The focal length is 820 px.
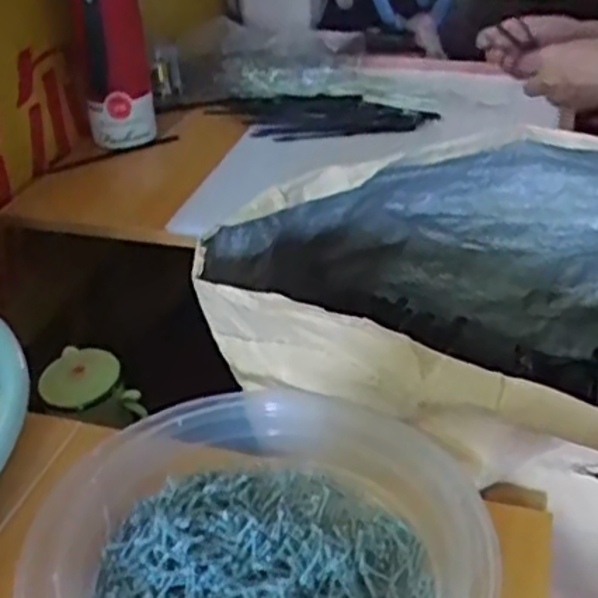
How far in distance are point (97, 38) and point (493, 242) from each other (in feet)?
1.795

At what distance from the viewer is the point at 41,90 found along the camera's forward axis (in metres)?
0.937

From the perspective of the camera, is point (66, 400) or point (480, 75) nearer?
point (66, 400)

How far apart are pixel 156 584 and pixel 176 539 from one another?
24 millimetres

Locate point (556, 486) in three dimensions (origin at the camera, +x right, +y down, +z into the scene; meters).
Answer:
(0.151, 0.110, 0.482)

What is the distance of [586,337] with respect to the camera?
26.11 inches

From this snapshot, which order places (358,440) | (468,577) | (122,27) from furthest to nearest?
(122,27)
(358,440)
(468,577)

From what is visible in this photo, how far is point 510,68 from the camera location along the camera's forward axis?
1019 millimetres

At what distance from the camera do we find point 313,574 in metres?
0.404

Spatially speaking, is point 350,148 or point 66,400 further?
point 350,148

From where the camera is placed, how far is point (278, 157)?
97.9cm

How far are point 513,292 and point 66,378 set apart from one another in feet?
1.366

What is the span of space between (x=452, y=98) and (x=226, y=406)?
2.313 feet

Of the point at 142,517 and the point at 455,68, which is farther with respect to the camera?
the point at 455,68

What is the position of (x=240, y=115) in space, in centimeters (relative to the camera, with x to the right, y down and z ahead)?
(-7.4, -23.1, 104.7)

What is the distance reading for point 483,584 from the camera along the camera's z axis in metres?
0.367

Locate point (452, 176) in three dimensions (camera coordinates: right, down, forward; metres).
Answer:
(0.114, -0.091, 0.613)

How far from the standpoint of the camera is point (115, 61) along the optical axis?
3.217 ft

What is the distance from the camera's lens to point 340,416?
48.1cm

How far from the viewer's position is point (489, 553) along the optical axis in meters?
0.383

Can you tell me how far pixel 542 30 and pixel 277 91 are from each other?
13.55 inches

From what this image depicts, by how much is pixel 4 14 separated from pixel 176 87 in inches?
9.07

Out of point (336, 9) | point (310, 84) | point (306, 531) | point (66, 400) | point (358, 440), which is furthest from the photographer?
point (336, 9)
